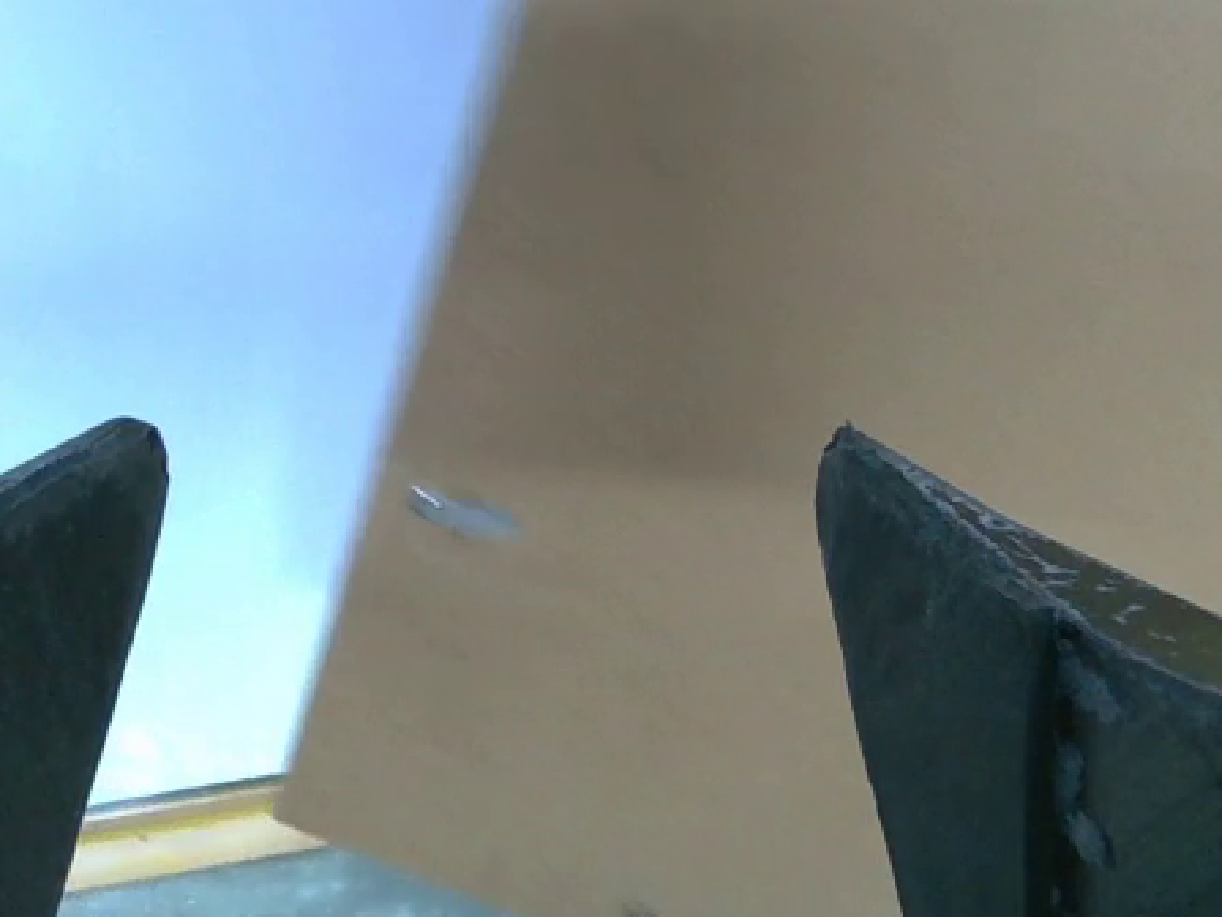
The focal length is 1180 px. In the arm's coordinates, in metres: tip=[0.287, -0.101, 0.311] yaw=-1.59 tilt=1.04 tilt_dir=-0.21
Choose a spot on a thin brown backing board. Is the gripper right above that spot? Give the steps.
Thin brown backing board: at (1092, 132)
Where the gripper would land: (257, 452)
Error right in the image ≈ 0.121 m
Error up in the image ≈ 0.059 m
Image right, in the arm's axes = (cos(yaw), sin(yaw)) = (cos(-1.59), sin(-1.59)) = (-0.019, -1.000)
Image up, in the arm's axes = (-sin(yaw), cos(yaw)) = (1.000, -0.019)
Move = error right × image right + error up × image up = 0.121 × (-0.019, -1.000) + 0.059 × (1.000, -0.019) = (0.057, -0.122) m
Target = tip + move = (0.287, -0.101) + (0.057, -0.122) = (0.344, -0.223) m
Distance to move = √(0.057² + (-0.122)²) = 0.135 m
Lined up (within 0.02 m)? 0.135 ≥ 0.02, so no
